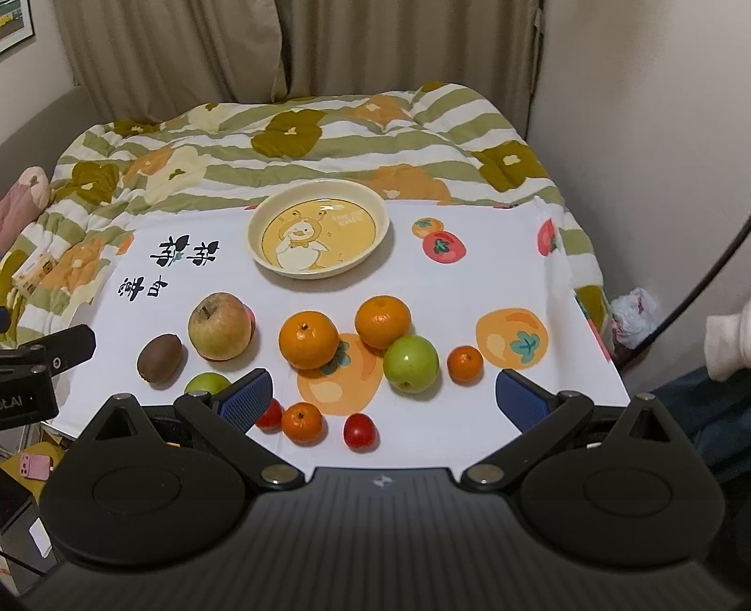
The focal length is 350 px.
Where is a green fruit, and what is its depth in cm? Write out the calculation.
Location: (412, 363)
Edges: (405, 336), (417, 393)
Span in pixels = √((417 − 405)² + (393 − 336)²) = 58 px
True span ≈ 5.6 cm
Distance from the camera = focal length × true span / span in pixels = 350 × 5.6 / 58 = 33.8 cm
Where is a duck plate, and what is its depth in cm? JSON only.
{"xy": [319, 231], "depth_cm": 49.0}
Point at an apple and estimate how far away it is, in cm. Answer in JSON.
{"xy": [219, 332], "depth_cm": 32.8}
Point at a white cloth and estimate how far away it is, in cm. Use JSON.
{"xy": [470, 292], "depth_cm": 42.2}
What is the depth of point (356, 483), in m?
0.05
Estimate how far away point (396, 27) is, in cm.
110.5
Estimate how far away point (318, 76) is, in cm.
126.2
